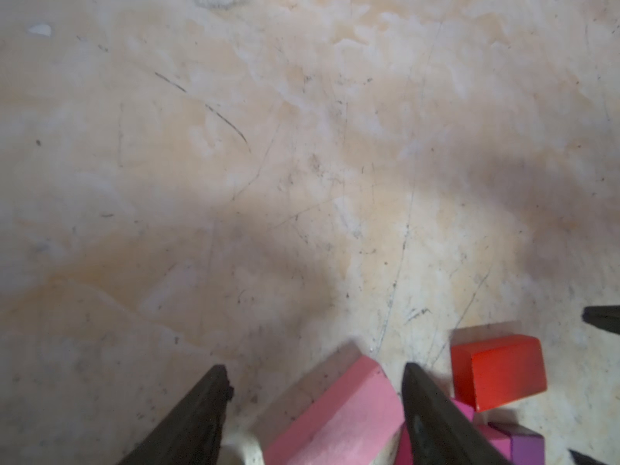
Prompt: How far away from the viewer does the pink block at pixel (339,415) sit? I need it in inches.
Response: I'd estimate 4.3in.

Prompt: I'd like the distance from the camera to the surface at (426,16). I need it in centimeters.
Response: Looks like 18.6cm.

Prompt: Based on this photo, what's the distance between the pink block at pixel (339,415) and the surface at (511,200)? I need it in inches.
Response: About 7.2in apart.

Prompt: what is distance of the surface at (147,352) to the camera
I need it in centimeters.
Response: I'd say 10.1cm.

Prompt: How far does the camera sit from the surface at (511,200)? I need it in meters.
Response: 0.190m or so.

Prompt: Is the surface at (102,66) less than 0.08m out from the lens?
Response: No.

